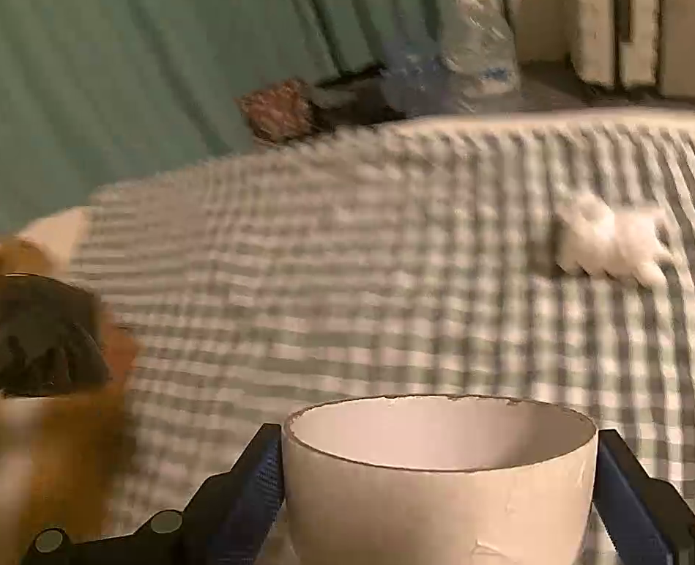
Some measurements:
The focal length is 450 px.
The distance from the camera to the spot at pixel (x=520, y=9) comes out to 1495 millimetres.
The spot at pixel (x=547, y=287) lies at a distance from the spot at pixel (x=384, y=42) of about 1946 millimetres.
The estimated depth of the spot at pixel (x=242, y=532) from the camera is 81 millimetres.
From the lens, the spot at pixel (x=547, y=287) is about 262 millimetres away.
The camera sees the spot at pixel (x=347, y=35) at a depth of 1866 millimetres.
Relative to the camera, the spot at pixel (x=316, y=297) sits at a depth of 320 millimetres.
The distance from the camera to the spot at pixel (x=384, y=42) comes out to 1868 millimetres.
